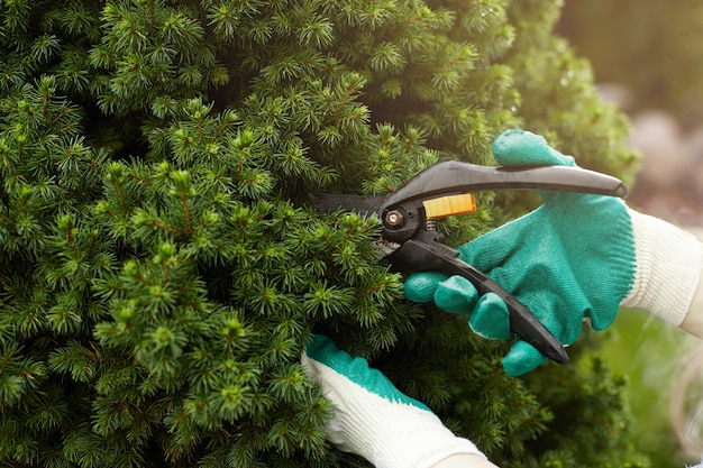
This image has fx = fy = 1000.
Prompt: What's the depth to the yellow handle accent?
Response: 63.2 centimeters

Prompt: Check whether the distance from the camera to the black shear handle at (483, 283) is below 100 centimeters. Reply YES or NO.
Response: YES

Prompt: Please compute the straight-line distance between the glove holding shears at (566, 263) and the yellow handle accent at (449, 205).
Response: 9.0 centimeters

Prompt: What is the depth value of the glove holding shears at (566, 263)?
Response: 65.6 centimeters

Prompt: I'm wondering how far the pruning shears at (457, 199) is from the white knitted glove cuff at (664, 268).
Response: 14.9 centimeters

